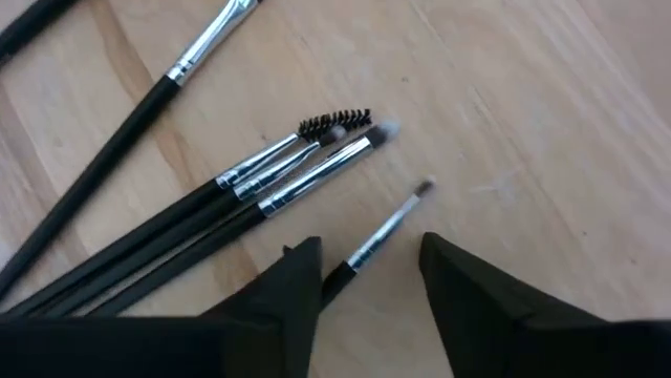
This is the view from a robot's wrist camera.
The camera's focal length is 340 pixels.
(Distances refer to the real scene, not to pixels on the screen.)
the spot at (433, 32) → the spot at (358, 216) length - 6.7 centimetres
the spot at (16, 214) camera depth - 11.9 centimetres
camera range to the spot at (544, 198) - 11.0 centimetres
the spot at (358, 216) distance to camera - 11.3 centimetres
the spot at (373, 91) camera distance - 11.3 centimetres
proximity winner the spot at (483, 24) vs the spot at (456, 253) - the spot at (456, 253)
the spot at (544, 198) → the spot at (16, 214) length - 18.3 centimetres
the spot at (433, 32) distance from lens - 11.2 centimetres
